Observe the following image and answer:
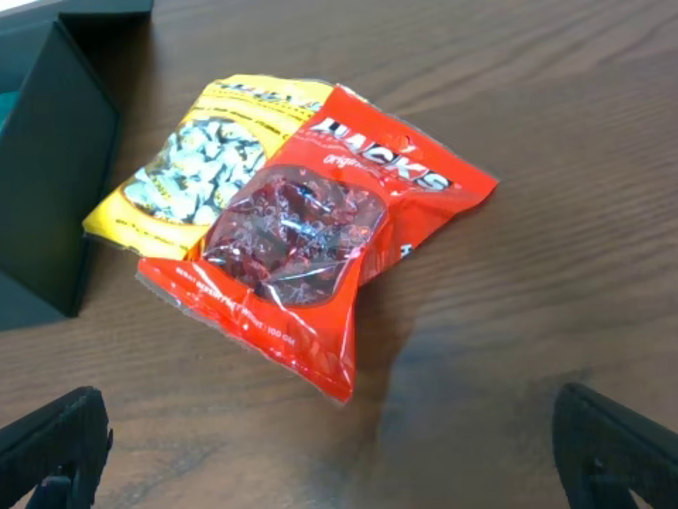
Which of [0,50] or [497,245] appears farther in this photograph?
[0,50]

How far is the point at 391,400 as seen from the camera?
7.66 inches

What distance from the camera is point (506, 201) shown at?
0.792ft

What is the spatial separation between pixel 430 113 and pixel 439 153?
0.149ft

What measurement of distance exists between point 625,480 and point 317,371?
0.12 metres

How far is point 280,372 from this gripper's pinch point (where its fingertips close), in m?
0.12

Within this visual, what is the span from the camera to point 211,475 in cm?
19.0

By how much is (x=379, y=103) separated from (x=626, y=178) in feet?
0.49

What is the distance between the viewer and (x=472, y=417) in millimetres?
186

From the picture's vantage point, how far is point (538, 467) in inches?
6.79

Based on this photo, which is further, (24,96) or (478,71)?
(478,71)

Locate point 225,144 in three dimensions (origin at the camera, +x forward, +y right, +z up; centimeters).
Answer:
(27.1, -6.8, 6.6)

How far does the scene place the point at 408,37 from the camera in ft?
1.10

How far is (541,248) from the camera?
22.3 centimetres

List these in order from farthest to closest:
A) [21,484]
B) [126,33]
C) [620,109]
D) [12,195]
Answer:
[126,33] → [620,109] → [12,195] → [21,484]

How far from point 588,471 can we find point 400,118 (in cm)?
24.3

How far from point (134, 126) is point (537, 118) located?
0.28 m

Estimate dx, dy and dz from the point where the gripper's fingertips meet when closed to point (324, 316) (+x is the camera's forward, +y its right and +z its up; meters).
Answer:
(0.089, -0.002, 0.010)

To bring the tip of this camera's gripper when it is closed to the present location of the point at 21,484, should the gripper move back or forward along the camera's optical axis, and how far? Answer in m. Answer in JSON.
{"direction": "back", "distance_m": 0.024}

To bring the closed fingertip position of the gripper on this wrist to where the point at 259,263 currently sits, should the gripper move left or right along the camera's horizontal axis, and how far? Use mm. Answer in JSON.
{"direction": "left", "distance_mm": 31}

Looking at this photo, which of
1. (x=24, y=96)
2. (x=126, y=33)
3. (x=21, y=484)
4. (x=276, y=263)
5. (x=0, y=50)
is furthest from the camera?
(x=126, y=33)

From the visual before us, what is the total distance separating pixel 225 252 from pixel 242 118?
0.11 meters

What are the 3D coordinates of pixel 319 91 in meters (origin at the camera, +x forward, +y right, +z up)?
(0.301, -0.013, 0.107)

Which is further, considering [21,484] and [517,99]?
[517,99]

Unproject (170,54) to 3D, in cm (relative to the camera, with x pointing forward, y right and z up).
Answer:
(38.6, -14.5, 17.2)

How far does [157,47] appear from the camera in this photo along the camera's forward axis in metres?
0.40

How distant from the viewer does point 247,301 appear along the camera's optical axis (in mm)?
191
